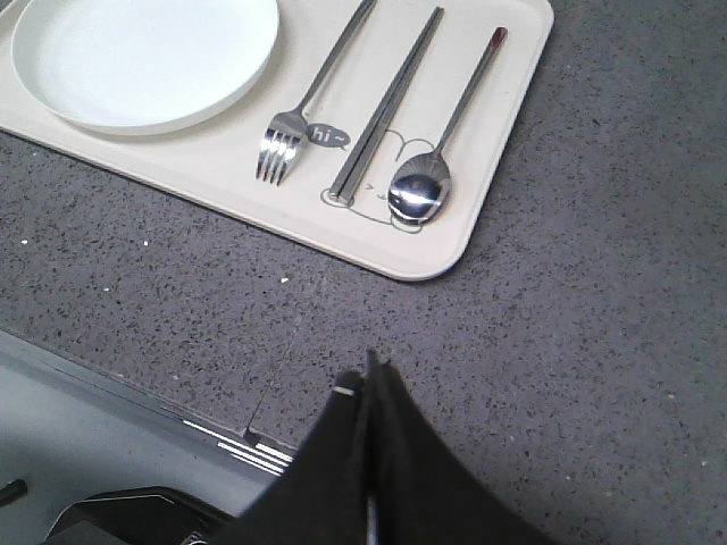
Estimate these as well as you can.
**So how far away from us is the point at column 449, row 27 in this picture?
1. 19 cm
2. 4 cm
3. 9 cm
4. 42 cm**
4

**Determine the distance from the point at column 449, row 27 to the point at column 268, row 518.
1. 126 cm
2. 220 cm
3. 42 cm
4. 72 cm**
3

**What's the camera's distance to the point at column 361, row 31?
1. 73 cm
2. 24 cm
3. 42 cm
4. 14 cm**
3

